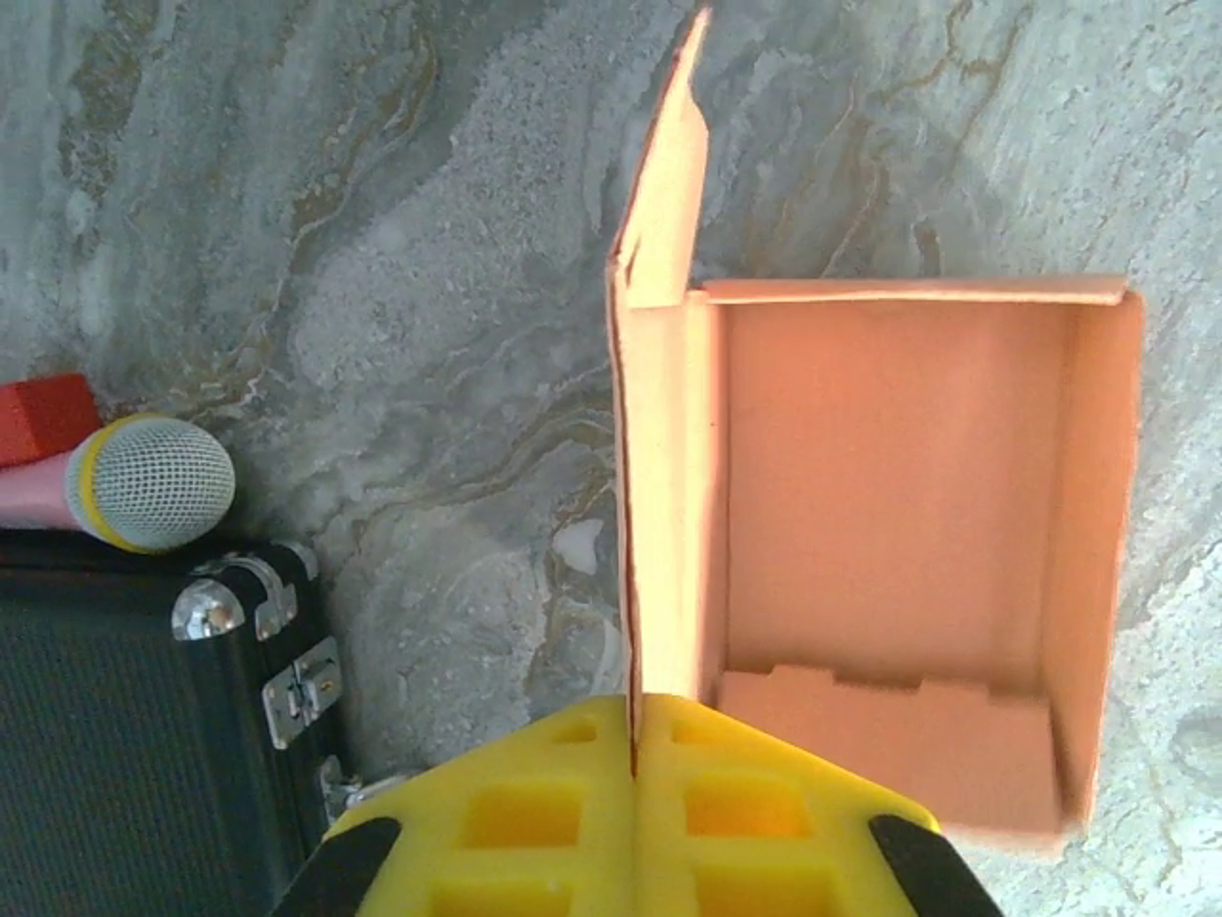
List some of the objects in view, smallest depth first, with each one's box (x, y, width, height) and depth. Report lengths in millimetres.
1. pink microphone: [0, 415, 235, 137], 258 mm
2. black hard case: [0, 531, 344, 386], 265 mm
3. red block: [0, 374, 101, 94], 288 mm

